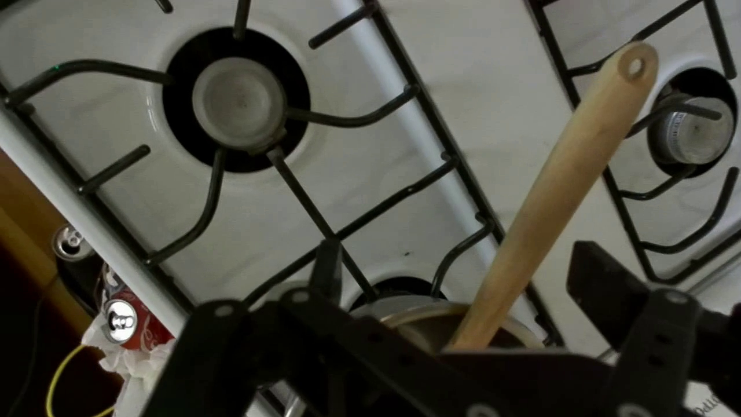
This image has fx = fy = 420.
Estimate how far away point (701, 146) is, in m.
0.383
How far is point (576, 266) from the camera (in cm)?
15.4
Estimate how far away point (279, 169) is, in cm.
27.1
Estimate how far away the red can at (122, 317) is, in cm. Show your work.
Actual size ≈ 7.8 cm
Opposite edges: (107, 301), (152, 349)
Size in pixels = √((152 - 107)² + (349 - 301)²) = 66 px
Depth = focal length × actual size / size in pixels = 420 × 7.8 / 66 = 49.6 cm
